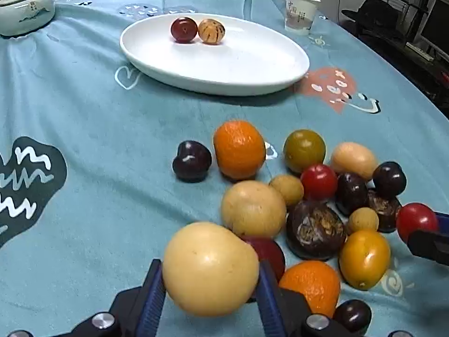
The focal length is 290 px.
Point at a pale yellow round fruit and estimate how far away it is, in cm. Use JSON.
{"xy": [209, 268], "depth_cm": 10.3}
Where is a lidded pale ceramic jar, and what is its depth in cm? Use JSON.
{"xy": [24, 11], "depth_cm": 39.3}
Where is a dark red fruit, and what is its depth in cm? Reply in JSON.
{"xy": [183, 30], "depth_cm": 37.5}
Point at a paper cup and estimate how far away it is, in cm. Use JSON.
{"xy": [300, 13], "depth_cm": 47.5}
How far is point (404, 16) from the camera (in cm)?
105.3
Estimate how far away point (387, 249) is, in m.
0.175
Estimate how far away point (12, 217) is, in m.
0.186
